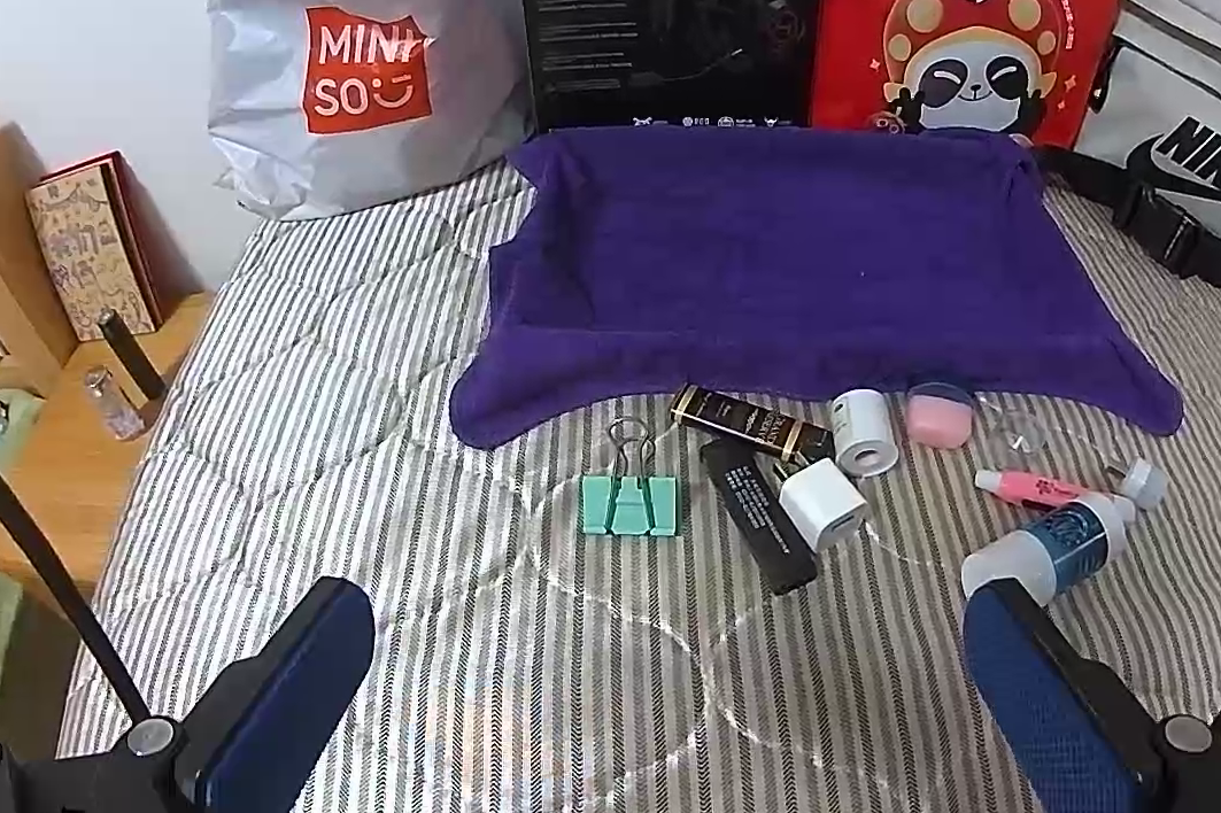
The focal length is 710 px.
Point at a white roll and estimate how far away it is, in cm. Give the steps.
Position in the image: (864, 420)
Endpoints: (862, 390), (868, 477)
Apparent size = √((868 - 862)² + (477 - 390)²) = 87 px
True size ≈ 4.1 cm
Depth = focal length × true size / apparent size = 710 × 4.1 / 87 = 33.5 cm
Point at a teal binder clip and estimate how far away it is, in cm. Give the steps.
Position in the image: (627, 504)
Endpoints: (582, 477), (673, 477)
Apparent size = 673 - 582 = 91 px
True size ≈ 4.0 cm
Depth = focal length × true size / apparent size = 710 × 4.0 / 91 = 31.2 cm
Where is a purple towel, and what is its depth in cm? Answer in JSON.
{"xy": [742, 261], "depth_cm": 41.9}
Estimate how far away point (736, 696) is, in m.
0.256
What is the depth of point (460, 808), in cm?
22.5
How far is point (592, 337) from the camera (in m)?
0.334
